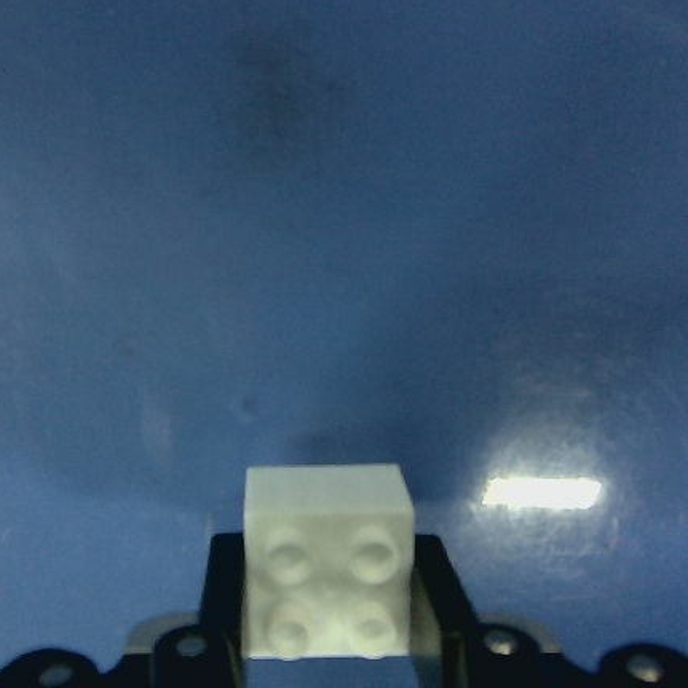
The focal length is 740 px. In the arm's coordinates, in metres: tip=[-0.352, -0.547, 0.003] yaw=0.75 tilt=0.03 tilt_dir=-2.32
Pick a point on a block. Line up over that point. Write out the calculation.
Block: at (326, 529)
Where the gripper would land: (332, 573)
Gap right in the image ≈ -0.001 m
Gap up in the image ≈ 0.018 m
Image right, in the arm's axes = (cos(yaw), sin(yaw)) = (cos(0.75), sin(0.75)) = (0.732, 0.682)
Image up, in the arm's axes = (-sin(yaw), cos(yaw)) = (-0.682, 0.732)
Move = gap right * image right + gap up * image up = -0.001 * (0.732, 0.682) + 0.018 * (-0.682, 0.732) = (-0.013, 0.012) m
Goal = tip + move = (-0.352, -0.547) + (-0.013, 0.012) = (-0.365, -0.535) m
Distance to move = sqrt((-0.013)^2 + 0.012^2) = 0.018 m
Lined up to begin with (within 0.02 m)? 0.018 < 0.02, so yes
